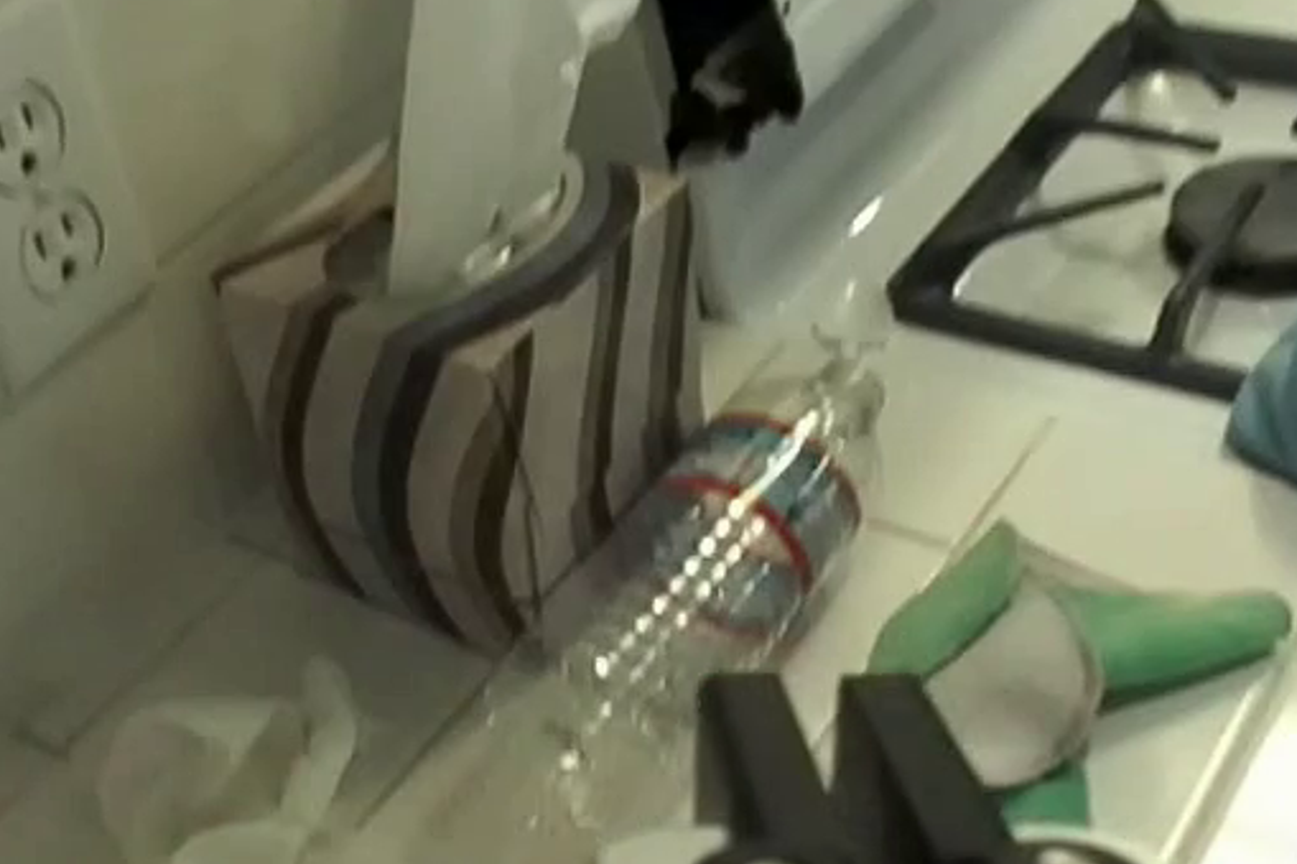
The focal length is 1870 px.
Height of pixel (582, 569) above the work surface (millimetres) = 38
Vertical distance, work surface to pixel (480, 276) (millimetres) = 137
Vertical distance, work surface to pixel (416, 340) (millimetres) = 134
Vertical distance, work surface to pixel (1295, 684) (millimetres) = 0
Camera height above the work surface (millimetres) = 450
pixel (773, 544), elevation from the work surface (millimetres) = 52
